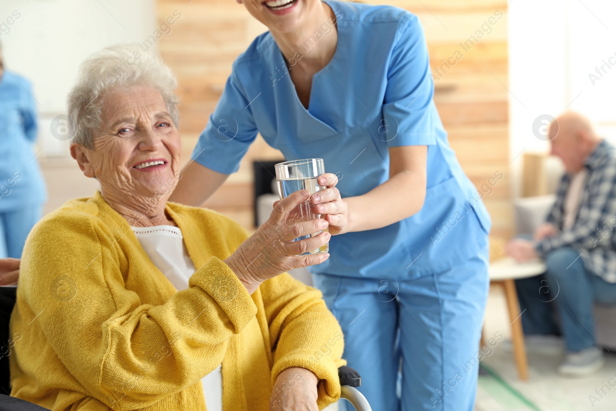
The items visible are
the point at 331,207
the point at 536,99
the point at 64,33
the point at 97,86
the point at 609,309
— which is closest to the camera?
the point at 331,207

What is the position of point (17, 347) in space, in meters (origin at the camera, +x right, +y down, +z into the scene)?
(-0.54, 0.27, 1.04)

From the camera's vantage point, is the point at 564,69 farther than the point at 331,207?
Yes

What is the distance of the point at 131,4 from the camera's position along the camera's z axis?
3.63 m

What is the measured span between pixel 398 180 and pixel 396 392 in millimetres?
566

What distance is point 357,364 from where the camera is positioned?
1.29m

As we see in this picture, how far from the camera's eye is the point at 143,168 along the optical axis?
3.74 ft

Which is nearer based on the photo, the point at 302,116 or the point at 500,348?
the point at 302,116

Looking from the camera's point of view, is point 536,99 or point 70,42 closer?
point 70,42

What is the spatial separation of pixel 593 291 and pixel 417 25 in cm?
211

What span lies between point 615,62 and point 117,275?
159 inches

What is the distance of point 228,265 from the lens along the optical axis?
93 centimetres

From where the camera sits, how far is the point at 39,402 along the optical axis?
39.8 inches

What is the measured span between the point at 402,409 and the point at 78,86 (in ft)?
3.35

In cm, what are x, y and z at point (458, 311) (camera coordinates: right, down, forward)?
(34, 24, 125)

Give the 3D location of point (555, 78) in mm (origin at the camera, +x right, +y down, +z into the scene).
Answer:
(1851, -950, 4168)

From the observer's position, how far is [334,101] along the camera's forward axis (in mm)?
1232

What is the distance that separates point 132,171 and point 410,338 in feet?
2.34

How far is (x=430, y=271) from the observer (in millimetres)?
1248

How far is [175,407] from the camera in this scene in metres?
1.01

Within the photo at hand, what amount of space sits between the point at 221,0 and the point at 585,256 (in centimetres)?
271

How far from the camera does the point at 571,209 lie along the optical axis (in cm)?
305

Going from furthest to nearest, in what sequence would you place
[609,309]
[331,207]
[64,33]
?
[64,33] → [609,309] → [331,207]
